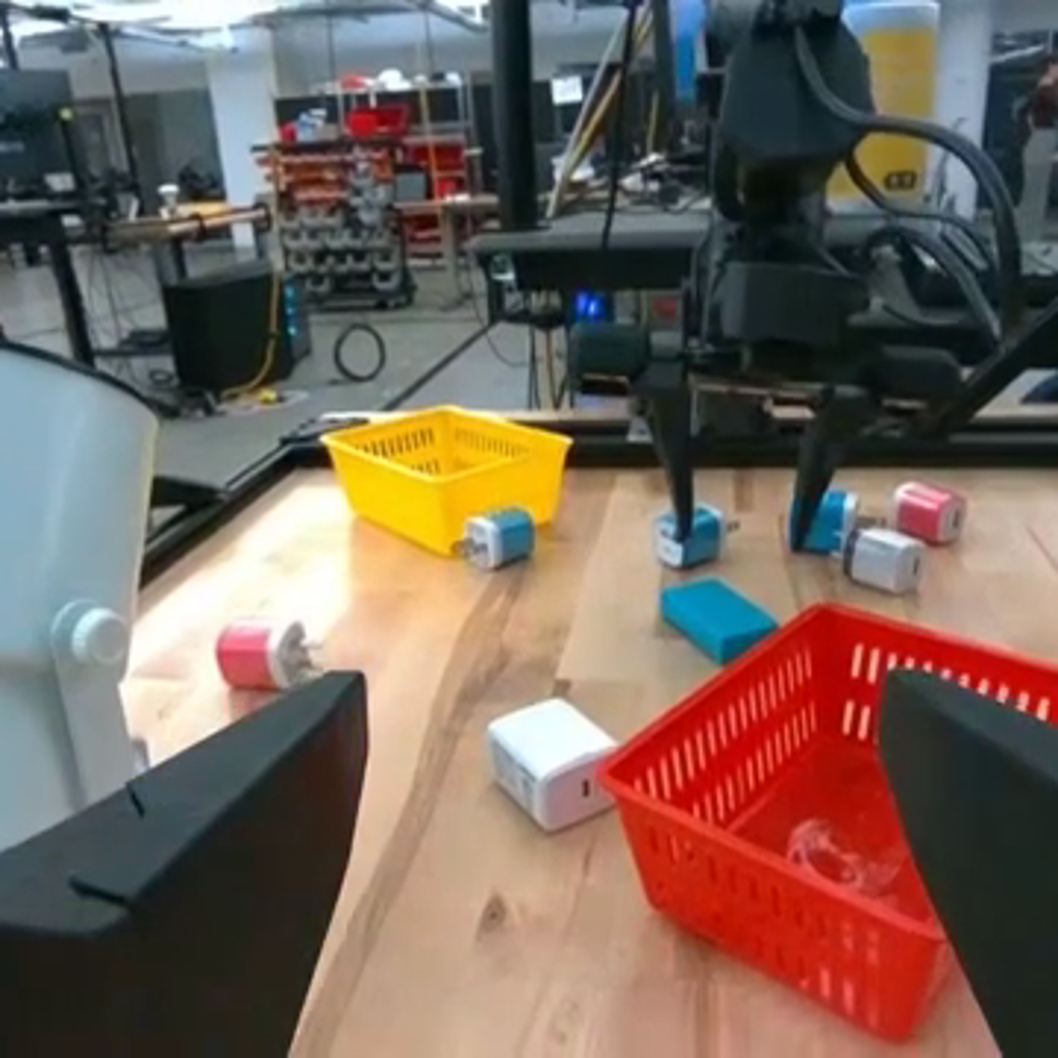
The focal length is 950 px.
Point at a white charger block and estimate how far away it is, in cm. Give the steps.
Location: (551, 747)
Edge pixels: (508, 716), (602, 809)
Size in pixels = sqrt((602 - 508)**2 + (809 - 716)**2) = 132 px
Physical size ~ 5.2 cm
Depth = focal length * physical size / size in pixels = 950 * 5.2 / 132 = 37.4 cm
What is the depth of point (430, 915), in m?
0.32
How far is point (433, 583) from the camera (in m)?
0.57
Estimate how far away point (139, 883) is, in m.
0.06
